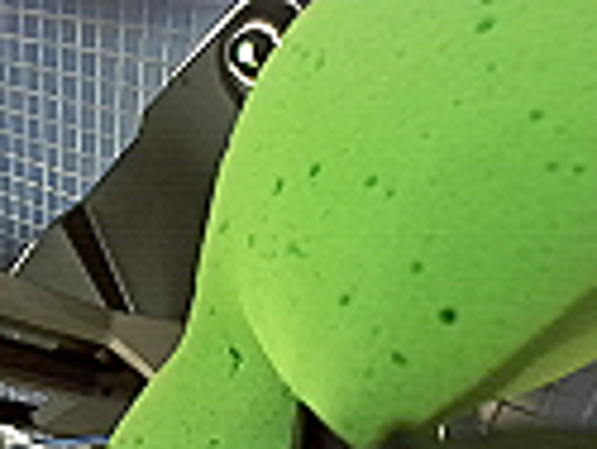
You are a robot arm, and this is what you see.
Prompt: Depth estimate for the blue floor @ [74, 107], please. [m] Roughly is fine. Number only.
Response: 0.82

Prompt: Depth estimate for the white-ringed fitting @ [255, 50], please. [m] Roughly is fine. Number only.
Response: 0.37

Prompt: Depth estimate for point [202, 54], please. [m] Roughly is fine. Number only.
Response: 0.41

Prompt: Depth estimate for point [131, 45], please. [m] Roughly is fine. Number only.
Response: 0.74

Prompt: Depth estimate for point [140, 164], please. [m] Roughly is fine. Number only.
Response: 0.51

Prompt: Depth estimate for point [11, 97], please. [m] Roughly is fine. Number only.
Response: 0.87

